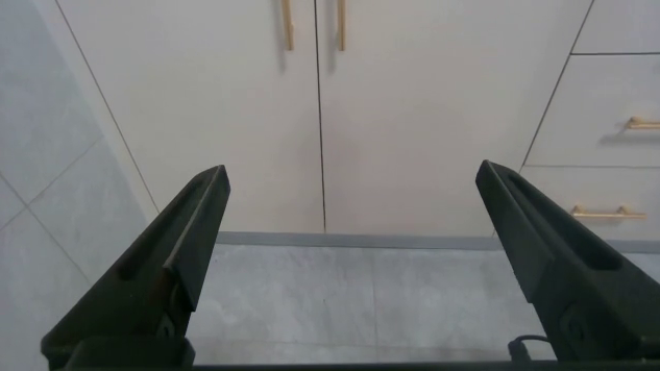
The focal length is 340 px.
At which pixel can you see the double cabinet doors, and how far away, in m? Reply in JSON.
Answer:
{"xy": [314, 102], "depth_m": 0.616}

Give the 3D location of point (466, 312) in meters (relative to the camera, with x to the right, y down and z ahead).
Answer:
(0.335, 0.312, 0.827)

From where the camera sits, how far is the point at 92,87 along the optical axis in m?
0.603

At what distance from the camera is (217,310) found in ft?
2.770

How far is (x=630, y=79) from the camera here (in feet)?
1.875

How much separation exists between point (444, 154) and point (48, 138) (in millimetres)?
709

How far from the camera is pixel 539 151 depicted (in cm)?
67.3

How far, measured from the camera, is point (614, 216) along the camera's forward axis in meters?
0.783

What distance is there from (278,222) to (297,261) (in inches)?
6.33

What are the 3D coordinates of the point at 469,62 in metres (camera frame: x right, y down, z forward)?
(0.230, -0.204, 0.558)

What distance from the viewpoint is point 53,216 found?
561mm

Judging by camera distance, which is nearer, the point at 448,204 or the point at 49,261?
the point at 49,261

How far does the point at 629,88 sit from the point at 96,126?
3.207 ft

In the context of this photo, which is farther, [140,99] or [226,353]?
[226,353]

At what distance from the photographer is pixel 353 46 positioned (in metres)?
0.546

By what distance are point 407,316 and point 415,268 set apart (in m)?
0.140

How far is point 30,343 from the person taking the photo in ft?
1.729
